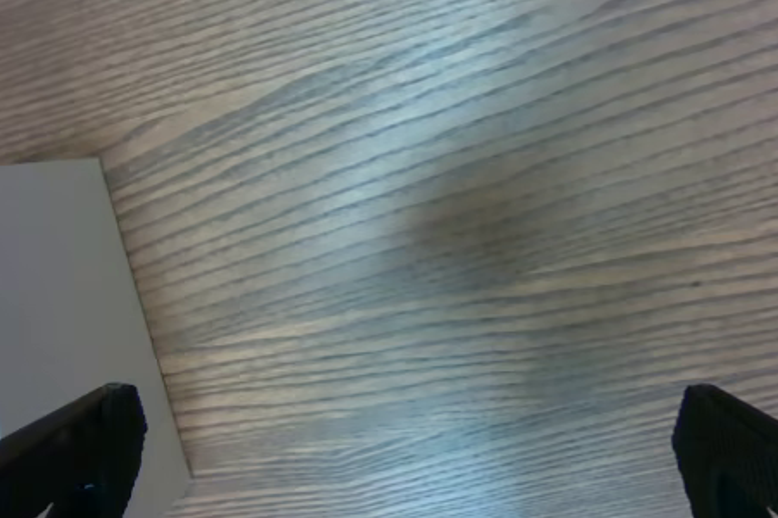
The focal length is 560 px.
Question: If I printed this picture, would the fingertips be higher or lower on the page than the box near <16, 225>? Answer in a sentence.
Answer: The fingertips are lower in the picture.

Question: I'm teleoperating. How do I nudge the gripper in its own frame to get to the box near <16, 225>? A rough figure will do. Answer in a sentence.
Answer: Go 0.16 meters to the left, 0.03 meters down and 0.13 meters forward.

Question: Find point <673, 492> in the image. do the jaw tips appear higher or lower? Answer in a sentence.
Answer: In the image, the jaw tips appear higher than point <673, 492>.

